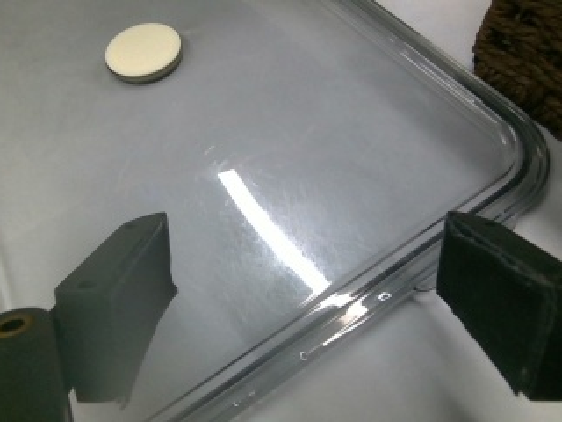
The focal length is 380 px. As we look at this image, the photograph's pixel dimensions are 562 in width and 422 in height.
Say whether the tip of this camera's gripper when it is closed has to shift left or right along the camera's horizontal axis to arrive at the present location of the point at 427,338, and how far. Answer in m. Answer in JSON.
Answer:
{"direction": "right", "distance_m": 0.036}

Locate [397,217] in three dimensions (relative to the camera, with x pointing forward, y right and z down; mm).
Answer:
(129, 39, 2)

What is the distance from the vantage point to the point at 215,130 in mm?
153

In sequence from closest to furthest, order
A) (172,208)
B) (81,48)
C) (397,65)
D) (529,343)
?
(529,343) → (172,208) → (397,65) → (81,48)

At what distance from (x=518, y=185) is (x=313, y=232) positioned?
0.233 ft

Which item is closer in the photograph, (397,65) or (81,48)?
(397,65)

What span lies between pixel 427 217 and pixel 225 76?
0.338 feet

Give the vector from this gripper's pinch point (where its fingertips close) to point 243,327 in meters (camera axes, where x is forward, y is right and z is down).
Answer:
(0.003, -0.017, 0.029)

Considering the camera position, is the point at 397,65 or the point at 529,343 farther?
the point at 397,65

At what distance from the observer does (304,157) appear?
14.4 centimetres

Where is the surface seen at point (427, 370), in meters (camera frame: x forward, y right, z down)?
(0.107, 0.041, 0.044)

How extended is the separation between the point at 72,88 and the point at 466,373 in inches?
7.44

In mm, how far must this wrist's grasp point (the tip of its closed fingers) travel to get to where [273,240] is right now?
19

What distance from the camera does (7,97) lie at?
0.171 m

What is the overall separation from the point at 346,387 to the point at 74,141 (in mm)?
139

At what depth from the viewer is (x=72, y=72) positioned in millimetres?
176

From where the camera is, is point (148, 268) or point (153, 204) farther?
point (153, 204)

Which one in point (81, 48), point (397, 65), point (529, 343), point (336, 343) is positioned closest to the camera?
point (529, 343)

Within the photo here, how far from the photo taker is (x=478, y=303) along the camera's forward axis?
0.077 meters

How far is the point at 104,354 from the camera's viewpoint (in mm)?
65

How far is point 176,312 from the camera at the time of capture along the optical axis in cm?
12.0

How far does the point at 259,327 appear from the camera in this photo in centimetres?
11.5

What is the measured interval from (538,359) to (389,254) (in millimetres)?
61

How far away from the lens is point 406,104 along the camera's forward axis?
0.499ft

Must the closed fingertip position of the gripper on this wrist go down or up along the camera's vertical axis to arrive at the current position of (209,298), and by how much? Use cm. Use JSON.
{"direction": "down", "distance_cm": 2.1}

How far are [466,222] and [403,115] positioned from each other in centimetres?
7.9

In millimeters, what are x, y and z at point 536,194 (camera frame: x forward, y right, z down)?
(129, 85, -6)
